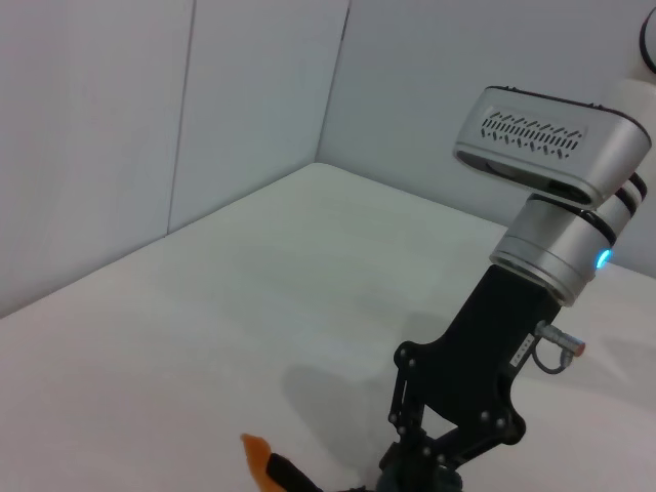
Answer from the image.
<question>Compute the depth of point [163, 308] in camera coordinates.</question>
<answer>around 54.4 centimetres</answer>
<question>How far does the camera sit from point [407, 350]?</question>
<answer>around 39.3 centimetres</answer>
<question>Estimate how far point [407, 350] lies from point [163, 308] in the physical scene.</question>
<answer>around 24.4 centimetres</answer>
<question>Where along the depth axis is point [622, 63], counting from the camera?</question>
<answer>around 77.8 centimetres</answer>
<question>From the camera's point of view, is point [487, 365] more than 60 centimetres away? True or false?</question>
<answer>false</answer>
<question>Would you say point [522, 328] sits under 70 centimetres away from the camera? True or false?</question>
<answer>true</answer>
